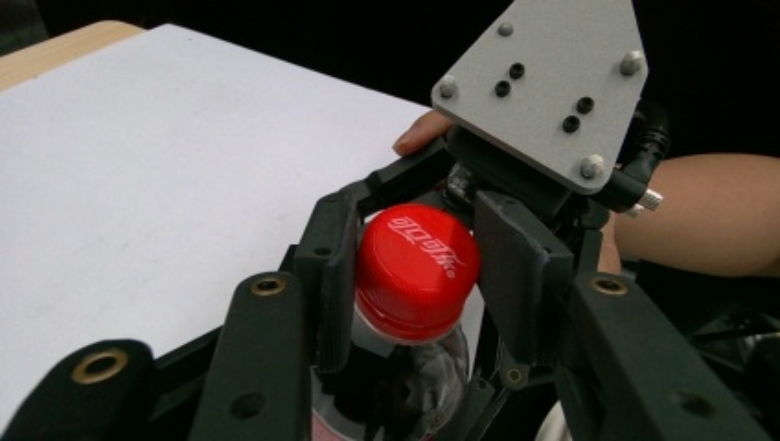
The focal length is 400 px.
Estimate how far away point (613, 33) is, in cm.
11.1
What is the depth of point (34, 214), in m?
0.30
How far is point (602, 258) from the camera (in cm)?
17.4
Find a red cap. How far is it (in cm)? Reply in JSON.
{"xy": [418, 252], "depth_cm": 10.0}
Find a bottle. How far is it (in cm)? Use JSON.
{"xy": [390, 399], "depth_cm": 12.3}
